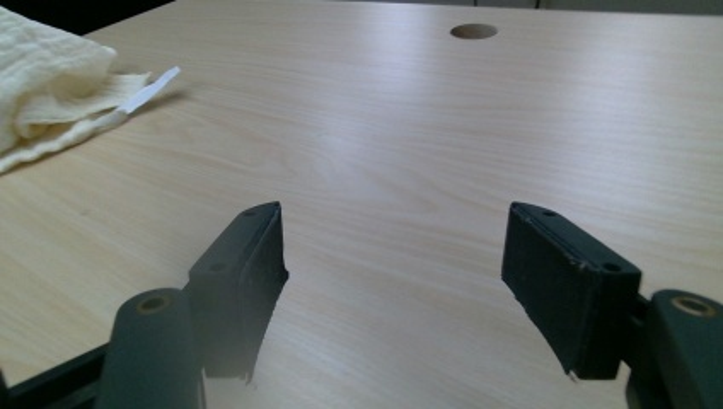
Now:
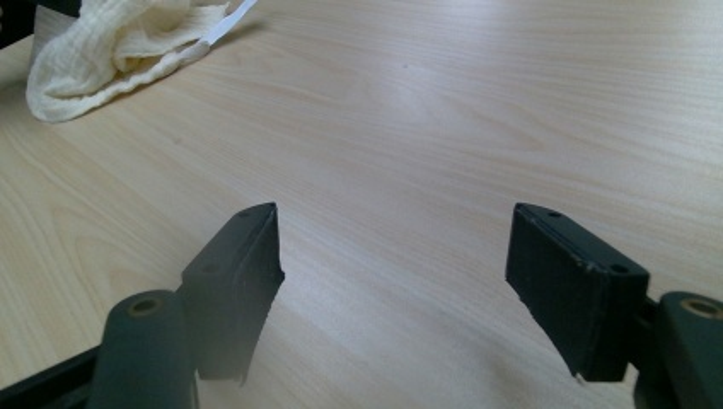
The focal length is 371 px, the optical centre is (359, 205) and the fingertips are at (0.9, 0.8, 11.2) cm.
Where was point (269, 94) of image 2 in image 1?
[186, 162]
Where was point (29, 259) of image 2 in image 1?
out of view
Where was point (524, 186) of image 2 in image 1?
[419, 245]
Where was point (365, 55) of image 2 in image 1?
[283, 125]
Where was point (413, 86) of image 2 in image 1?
[325, 154]
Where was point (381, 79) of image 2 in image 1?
[296, 148]
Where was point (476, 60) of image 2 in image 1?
[381, 130]
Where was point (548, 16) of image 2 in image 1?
[442, 93]
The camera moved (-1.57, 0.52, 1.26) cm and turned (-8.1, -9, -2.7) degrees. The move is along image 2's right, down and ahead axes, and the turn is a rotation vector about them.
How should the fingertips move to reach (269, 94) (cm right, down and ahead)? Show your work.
Same point in image 1: (186, 162)
Lens distortion: small
With the camera's turn undone = (186, 162) rotated by (8.1, 9, 2.7) degrees = (252, 105)
Disparity in x = 252 - 269 = -17 px
Pixels from centre = 252 - 359 = -107 px
Depth = (focal length * move right - pixels from centre * move ahead) / disparity = (371 * (-1.57) - (-107) * 1.26) / (-17) = (-582.47 - (-134.82)) / (-17) = -447.65 / (-17) = 26.3 cm
Right of the camera = (x - centre x) * depth / focal length = (269 - 359) * 26.3 / 371 = -6.4 cm
Down from the camera = (y - centre y) * depth / focal length = (94 - 205) * 26.3 / 371 = -7.9 cm
Offset = (right, down, depth) - fingertips = (-6.4, -7.9, 26.3) - (0.9, 0.8, 11.2) = (-7.3, -8.7, 15.1) cm
Between the fingers? no
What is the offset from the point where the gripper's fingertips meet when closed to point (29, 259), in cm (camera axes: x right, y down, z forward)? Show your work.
Same point in image 1: out of view, so can't triangulate
Depth ≈ 19.9 cm
Right of the camera ≈ -17.9 cm
Down from the camera ≈ 3.0 cm
Offset = (right, down, depth) - fingertips = (-17.9, 3.0, 19.9) - (0.9, 0.8, 11.2) = (-18.8, 2.2, 8.7) cm
Between the fingers? no
